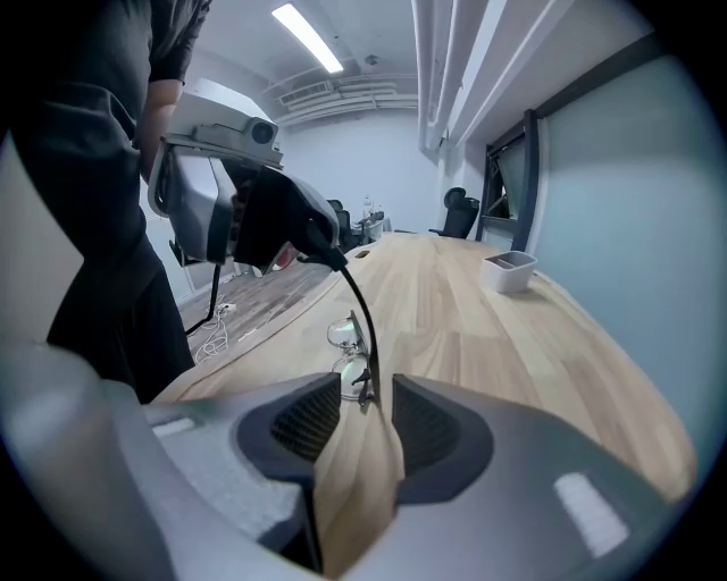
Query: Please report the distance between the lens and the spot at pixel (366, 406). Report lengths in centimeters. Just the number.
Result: 14.5
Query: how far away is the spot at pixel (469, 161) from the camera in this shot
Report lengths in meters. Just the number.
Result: 1.640
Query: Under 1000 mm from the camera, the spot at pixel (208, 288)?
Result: No.
